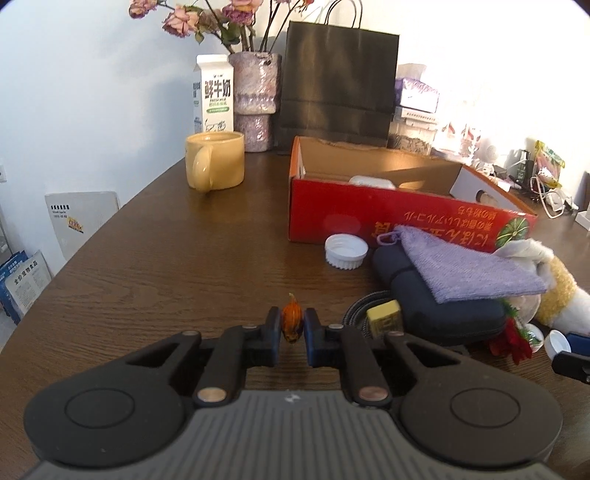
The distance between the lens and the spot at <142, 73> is 591 mm.
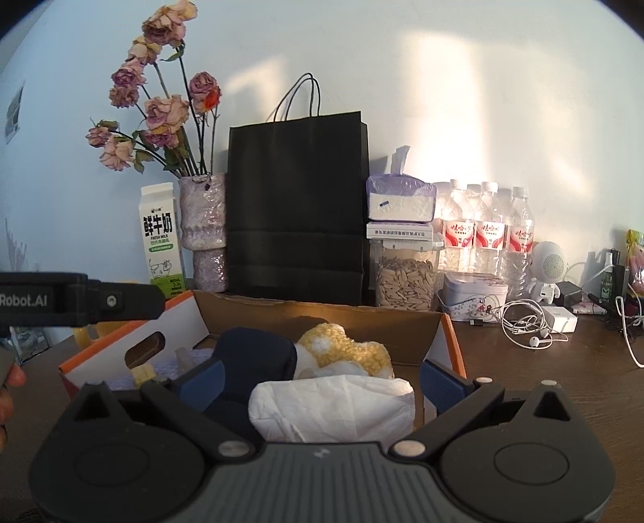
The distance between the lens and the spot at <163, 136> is 418 mm.
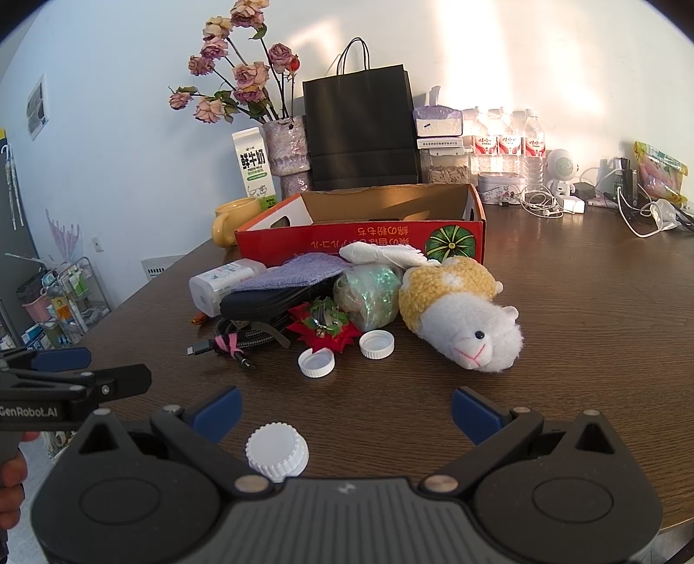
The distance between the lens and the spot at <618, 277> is 322 mm.
